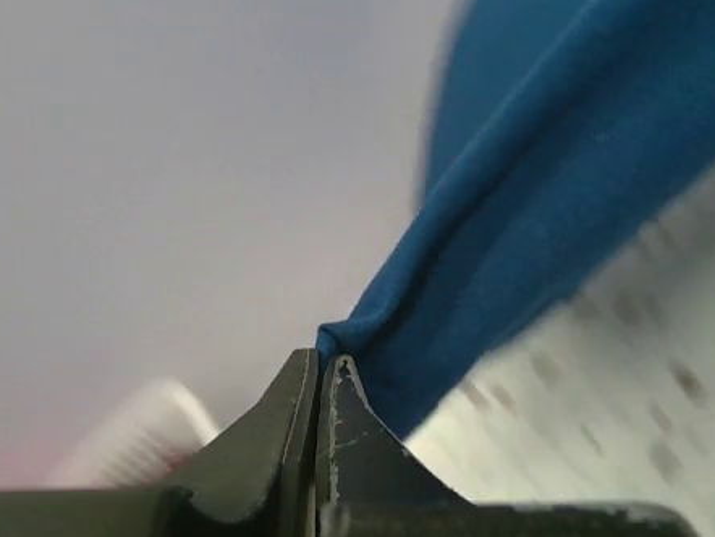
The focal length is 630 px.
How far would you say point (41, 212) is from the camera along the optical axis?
44.1 centimetres

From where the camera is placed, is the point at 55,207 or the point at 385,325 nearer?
the point at 385,325

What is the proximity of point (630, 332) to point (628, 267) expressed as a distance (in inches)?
2.36

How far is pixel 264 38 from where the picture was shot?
0.475 meters

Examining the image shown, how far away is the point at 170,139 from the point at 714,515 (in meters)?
0.442

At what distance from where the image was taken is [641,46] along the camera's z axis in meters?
0.179

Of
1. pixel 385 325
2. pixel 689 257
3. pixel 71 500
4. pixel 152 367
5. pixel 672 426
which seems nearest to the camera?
pixel 71 500

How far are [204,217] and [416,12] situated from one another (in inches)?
9.87

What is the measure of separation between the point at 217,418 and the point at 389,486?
1.837 feet

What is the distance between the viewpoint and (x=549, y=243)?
0.604ft

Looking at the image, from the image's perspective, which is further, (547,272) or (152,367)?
(152,367)

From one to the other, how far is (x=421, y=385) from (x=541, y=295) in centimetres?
4.4

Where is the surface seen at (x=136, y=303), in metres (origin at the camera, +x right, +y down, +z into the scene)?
(-0.179, 0.028, 0.510)

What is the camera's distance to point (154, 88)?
0.447 meters

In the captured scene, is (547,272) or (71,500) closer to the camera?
(71,500)

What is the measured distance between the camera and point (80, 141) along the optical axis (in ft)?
1.430

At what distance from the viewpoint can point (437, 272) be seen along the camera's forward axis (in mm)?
183

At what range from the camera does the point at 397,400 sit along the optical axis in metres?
0.182

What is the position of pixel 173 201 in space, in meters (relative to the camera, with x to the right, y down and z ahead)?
(-0.143, -0.052, 0.492)

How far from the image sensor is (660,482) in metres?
0.404

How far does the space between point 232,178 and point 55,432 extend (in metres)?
0.257

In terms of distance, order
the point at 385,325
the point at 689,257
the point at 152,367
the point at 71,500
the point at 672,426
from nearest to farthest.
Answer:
the point at 71,500 < the point at 385,325 < the point at 672,426 < the point at 689,257 < the point at 152,367

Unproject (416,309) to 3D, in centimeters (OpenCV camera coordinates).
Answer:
(1.7, 1.2, 18.2)
